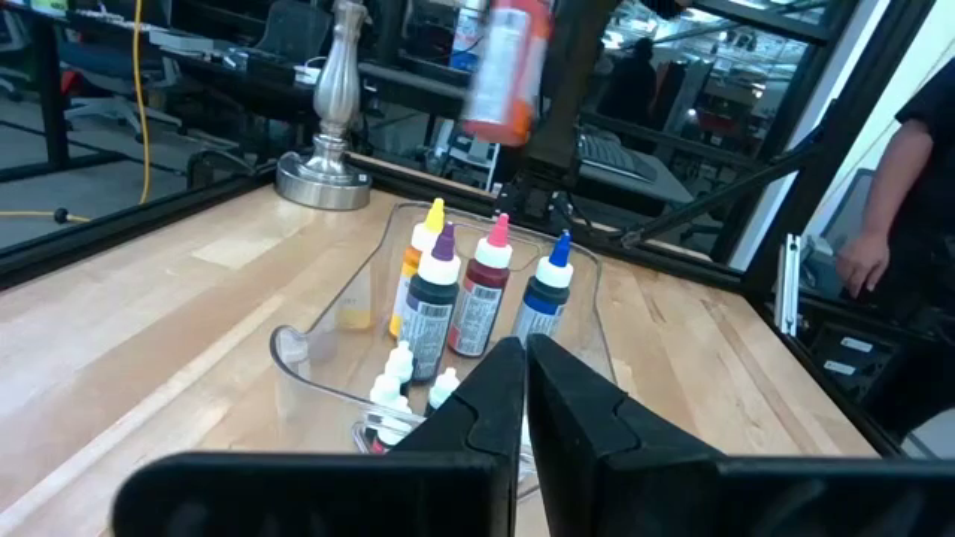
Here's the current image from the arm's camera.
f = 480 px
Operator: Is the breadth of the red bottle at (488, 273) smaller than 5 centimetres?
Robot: Yes.
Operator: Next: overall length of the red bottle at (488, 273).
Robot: A ruler laid along the red bottle at (488, 273) would read about 12.2 centimetres.
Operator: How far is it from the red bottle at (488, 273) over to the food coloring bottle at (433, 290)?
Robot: The direct distance between the red bottle at (488, 273) and the food coloring bottle at (433, 290) works out to 5.9 centimetres.
